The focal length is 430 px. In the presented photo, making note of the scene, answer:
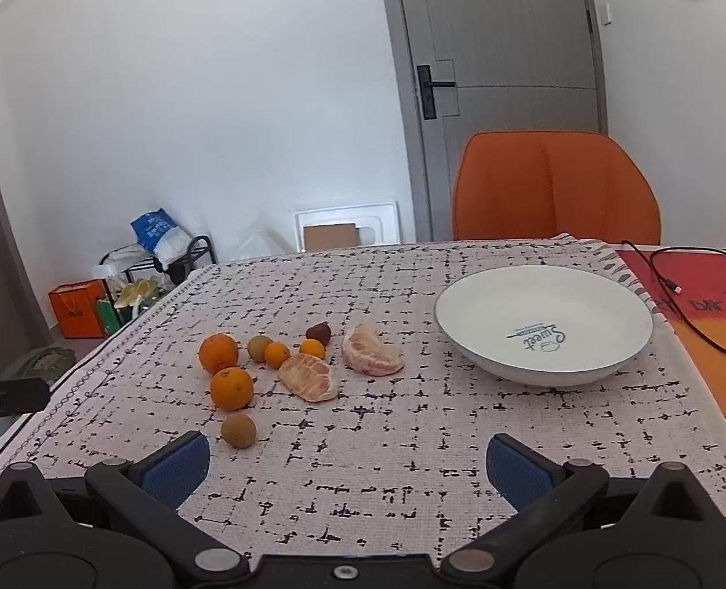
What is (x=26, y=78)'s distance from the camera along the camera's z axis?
178.3cm

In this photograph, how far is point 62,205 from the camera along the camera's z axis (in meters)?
2.126

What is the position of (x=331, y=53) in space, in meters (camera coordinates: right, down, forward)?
(-0.124, -1.031, 1.638)

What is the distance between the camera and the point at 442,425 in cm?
30.3

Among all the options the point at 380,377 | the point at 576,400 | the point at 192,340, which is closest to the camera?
the point at 576,400

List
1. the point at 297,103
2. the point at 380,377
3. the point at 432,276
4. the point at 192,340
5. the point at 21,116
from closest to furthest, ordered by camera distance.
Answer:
the point at 380,377 < the point at 192,340 < the point at 432,276 < the point at 297,103 < the point at 21,116

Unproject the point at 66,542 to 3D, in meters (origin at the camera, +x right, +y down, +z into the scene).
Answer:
(-0.046, 0.038, 0.047)

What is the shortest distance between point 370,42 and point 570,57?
0.842 m

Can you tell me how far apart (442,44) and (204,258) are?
1.499 m

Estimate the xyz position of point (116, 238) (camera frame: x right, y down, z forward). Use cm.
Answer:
(-138.8, -34.6, 216.5)

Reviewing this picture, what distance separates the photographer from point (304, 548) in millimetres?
217

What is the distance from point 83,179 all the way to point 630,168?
252.6 centimetres

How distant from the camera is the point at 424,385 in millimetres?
350

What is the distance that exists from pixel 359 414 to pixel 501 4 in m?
1.795

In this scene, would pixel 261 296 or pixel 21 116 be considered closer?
pixel 261 296

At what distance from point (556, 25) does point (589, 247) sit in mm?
1420

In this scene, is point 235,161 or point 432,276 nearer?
point 432,276

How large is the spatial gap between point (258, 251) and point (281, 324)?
4.738 ft

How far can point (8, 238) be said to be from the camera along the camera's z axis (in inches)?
79.57

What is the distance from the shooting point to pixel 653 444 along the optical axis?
241 mm

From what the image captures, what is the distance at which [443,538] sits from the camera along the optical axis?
0.213 meters

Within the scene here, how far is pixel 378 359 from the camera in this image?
1.209 feet
